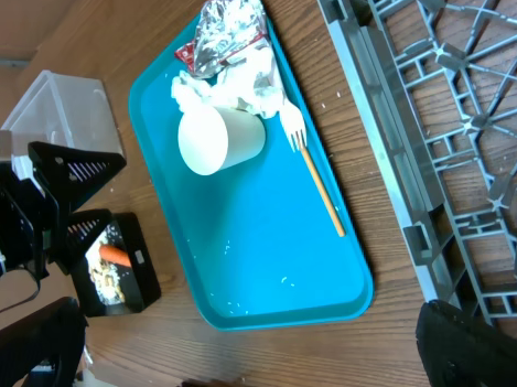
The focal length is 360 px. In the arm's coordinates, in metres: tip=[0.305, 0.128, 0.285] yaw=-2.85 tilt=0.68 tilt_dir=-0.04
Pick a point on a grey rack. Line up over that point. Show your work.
Grey rack: pixel (419, 193)
Where the gripper would land: (448, 172)
Error right in the image ≈ -0.010 m
Error up in the image ≈ -0.009 m
Image right, in the arm's axes = (cos(yaw), sin(yaw)) = (cos(-2.85), sin(-2.85)) = (-0.958, -0.287)
Image up, in the arm's axes = (-sin(yaw), cos(yaw)) = (0.287, -0.958)
Move = error right × image right + error up × image up = -0.010 × (-0.958, -0.287) + (-0.009) × (0.287, -0.958) = (0.007, 0.011) m
Goal = tip + move = (0.305, 0.128) + (0.007, 0.011) = (0.312, 0.139) m
Length of the move = √(0.007² + 0.011²) = 0.013 m
Lined up already (within 0.02 m)? 0.013 < 0.02, so yes
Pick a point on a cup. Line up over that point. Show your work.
Cup: pixel (221, 131)
Where the gripper would land: (448, 172)
Error right in the image ≈ -0.200 m
Error up in the image ≈ 0.029 m
Image right, in the arm's axes = (cos(yaw), sin(yaw)) = (cos(-2.85), sin(-2.85)) = (-0.958, -0.287)
Image up, in the arm's axes = (-sin(yaw), cos(yaw)) = (0.287, -0.958)
Move = error right × image right + error up × image up = -0.200 × (-0.958, -0.287) + 0.029 × (0.287, -0.958) = (0.200, 0.030) m
Goal = tip + move = (0.305, 0.128) + (0.200, 0.030) = (0.505, 0.158) m
Length of the move = √(0.200² + 0.030²) = 0.202 m
Lined up already (within 0.02 m)? 0.202 ≥ 0.02, so no
